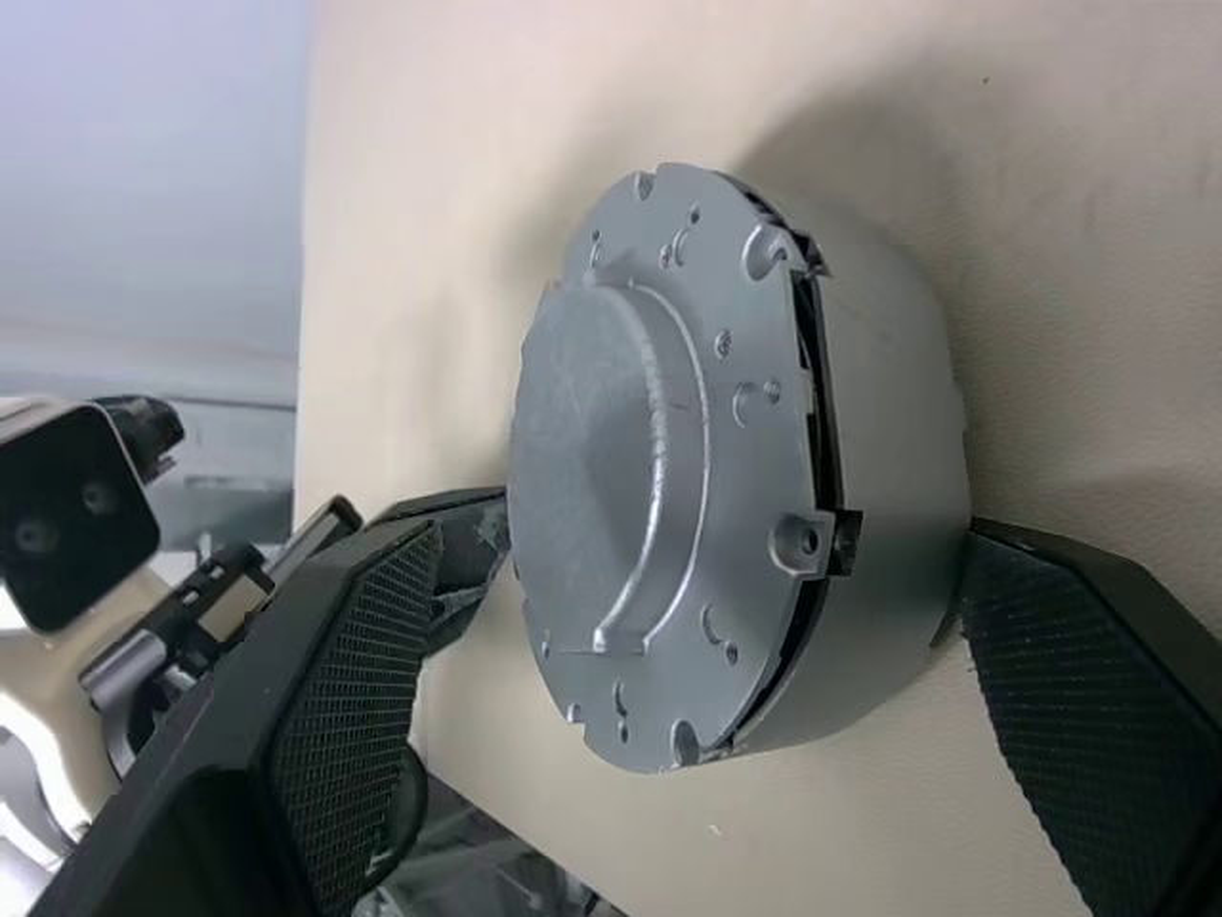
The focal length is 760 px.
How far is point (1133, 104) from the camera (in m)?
0.086
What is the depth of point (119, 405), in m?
0.180
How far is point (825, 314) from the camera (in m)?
0.081
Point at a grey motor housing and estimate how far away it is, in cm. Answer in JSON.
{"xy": [739, 507], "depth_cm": 8.5}
